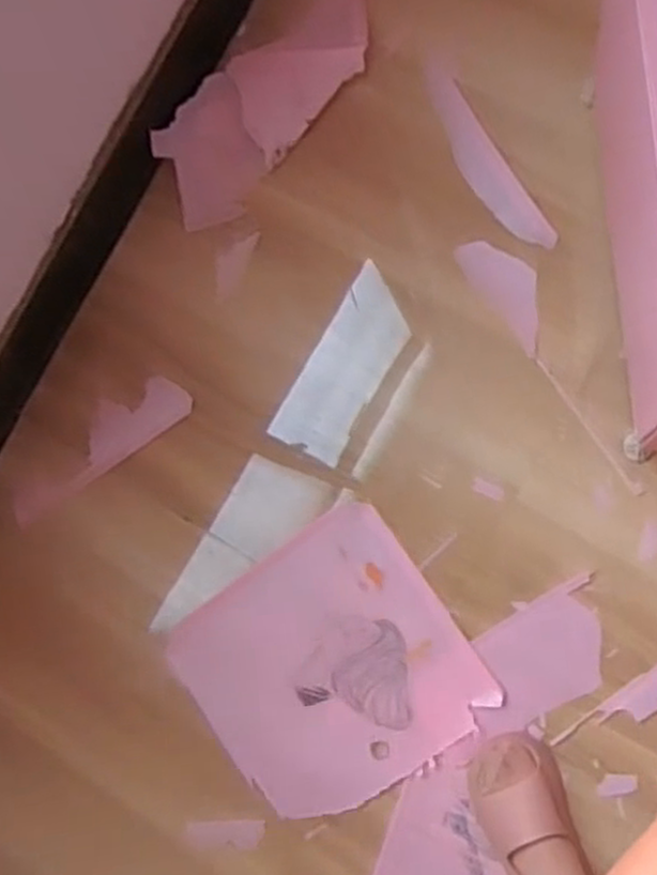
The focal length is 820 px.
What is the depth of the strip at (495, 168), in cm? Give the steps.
Opposite edges: (424, 66), (547, 249)
Physical size ≈ 28.7 cm
Apparent size = √((547 − 424)² + (249 − 66)²) = 220 px
Distance from the camera = focal length × physical size / apparent size = 820 × 28.7 / 220 = 107.0 cm
